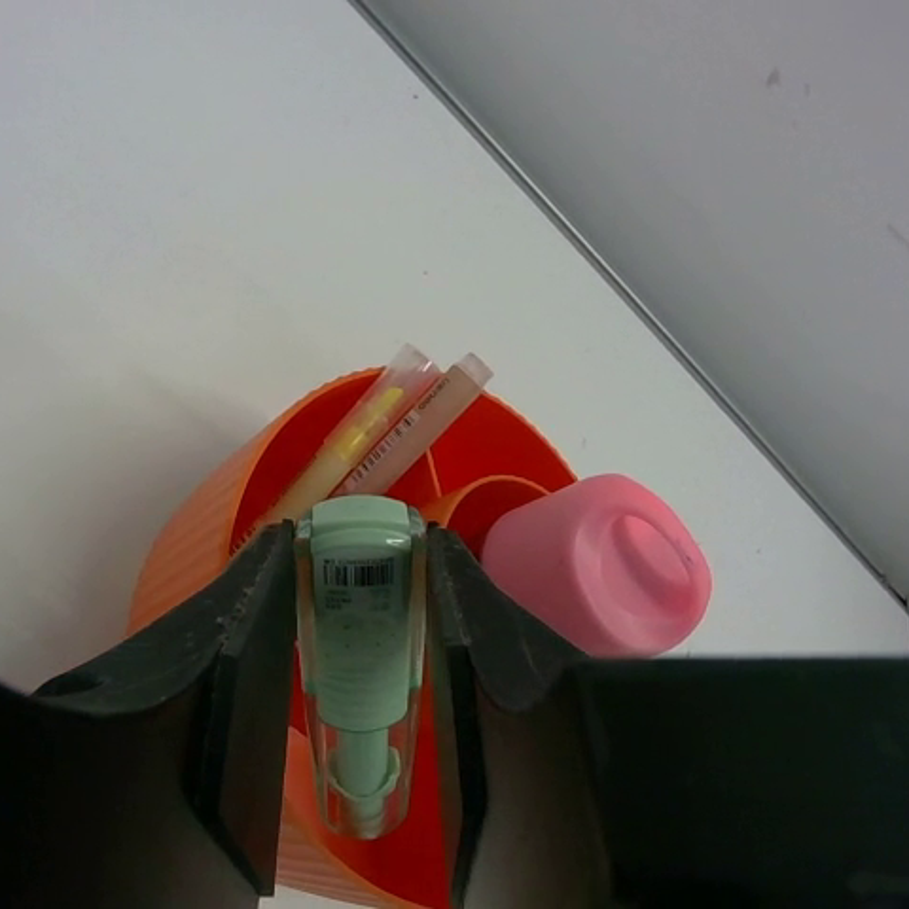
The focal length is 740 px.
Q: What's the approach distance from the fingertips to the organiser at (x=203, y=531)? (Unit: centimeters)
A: 2.5 centimeters
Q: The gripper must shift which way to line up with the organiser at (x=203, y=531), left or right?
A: left
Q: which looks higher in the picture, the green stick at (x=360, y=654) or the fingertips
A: the fingertips
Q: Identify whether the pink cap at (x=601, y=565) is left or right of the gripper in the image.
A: right
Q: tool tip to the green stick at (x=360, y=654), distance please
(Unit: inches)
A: 0.8 inches
